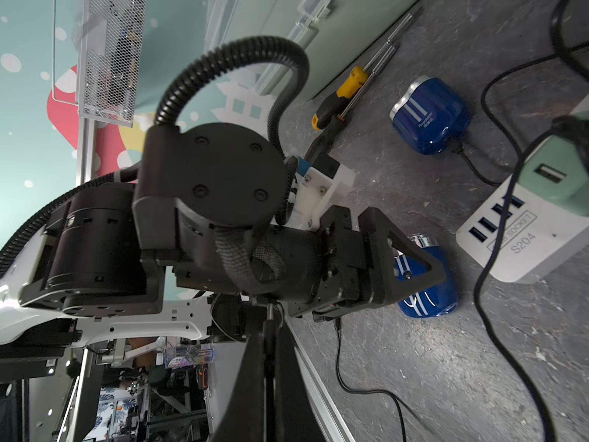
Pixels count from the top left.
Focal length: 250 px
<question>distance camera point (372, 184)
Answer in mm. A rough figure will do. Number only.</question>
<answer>345</answer>
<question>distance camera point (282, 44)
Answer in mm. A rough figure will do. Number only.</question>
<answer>107</answer>
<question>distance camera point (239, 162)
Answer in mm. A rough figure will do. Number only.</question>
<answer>117</answer>
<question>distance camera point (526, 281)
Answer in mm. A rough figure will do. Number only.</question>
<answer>201</answer>
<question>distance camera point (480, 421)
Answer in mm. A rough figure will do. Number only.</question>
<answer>226</answer>
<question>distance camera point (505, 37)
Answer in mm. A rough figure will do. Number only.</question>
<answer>237</answer>
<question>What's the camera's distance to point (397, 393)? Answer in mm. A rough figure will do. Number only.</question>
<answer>286</answer>
